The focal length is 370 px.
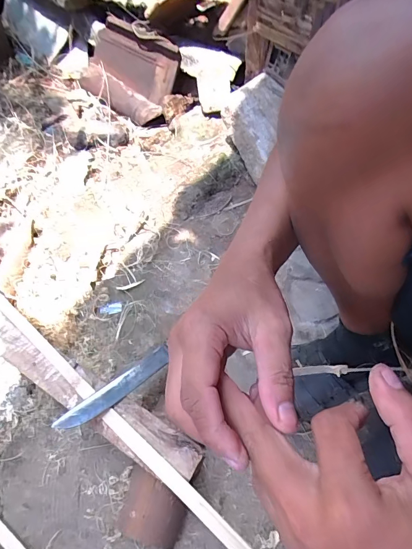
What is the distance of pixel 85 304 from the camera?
0.665 meters

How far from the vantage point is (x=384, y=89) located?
0.164 meters

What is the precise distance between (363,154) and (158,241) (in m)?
0.566

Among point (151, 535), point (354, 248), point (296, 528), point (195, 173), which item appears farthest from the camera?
point (195, 173)

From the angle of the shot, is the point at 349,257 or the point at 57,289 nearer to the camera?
the point at 349,257

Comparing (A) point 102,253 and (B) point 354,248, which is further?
(A) point 102,253

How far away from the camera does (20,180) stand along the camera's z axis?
0.831 m

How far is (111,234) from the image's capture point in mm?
743

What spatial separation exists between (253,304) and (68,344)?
0.489 m

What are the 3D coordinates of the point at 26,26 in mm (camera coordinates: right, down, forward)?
(-503, -697, 1029)

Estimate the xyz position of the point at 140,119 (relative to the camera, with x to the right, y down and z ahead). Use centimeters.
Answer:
(-17.0, -40.2, 94.7)

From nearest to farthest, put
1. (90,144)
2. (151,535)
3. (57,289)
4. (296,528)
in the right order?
(296,528) → (151,535) → (57,289) → (90,144)

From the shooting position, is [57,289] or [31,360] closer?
[31,360]

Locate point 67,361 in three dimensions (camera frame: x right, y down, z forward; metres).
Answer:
(-0.204, 0.129, 0.541)

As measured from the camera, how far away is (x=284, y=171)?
234 millimetres

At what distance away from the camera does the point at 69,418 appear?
0.476 metres

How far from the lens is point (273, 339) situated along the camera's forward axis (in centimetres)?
22.5

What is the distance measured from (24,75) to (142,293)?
2.599 ft

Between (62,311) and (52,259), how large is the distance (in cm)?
12.4

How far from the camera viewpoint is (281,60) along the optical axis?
0.741 m

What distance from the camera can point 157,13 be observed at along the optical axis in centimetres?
88.8

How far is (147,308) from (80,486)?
0.932 feet

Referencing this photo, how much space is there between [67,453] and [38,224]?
0.473 meters
